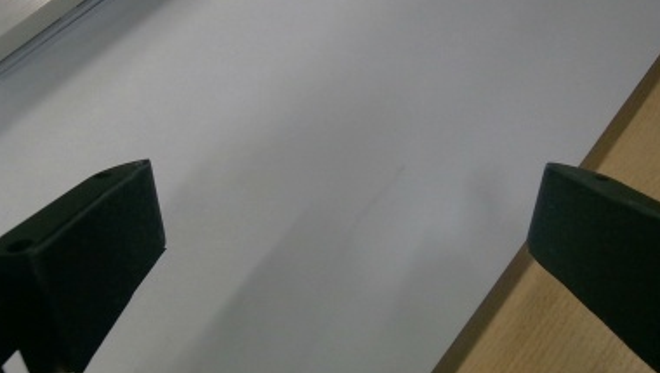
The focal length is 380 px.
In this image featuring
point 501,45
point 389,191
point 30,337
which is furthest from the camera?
point 501,45

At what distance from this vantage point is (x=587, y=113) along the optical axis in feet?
0.440

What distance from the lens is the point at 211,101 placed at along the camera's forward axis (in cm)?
16.5

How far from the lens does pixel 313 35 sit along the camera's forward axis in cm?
17.4

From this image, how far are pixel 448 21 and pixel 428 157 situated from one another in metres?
0.070

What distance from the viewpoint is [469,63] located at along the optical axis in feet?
0.502

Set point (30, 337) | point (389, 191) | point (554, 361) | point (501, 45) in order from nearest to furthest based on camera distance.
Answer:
point (30, 337) < point (554, 361) < point (389, 191) < point (501, 45)

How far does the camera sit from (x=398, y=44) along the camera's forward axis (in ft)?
0.537

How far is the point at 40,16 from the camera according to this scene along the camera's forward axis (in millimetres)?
195

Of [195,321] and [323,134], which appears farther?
[323,134]

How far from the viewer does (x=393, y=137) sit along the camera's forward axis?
142 mm

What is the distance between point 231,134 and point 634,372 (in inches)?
5.91

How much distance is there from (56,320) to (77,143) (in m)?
0.134

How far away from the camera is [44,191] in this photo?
15.6cm

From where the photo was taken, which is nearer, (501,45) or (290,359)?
(290,359)

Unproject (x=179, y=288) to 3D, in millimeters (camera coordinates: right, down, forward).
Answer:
(-51, 35, 127)

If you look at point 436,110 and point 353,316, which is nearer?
point 353,316

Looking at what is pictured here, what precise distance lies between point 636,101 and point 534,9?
55 mm

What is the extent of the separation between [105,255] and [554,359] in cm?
11.7

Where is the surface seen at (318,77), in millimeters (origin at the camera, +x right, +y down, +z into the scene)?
(-5, -47, 162)

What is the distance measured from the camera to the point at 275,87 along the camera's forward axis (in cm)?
16.3

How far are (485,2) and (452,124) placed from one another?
68mm

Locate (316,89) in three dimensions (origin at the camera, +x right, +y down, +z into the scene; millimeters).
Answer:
(-6, -41, 159)
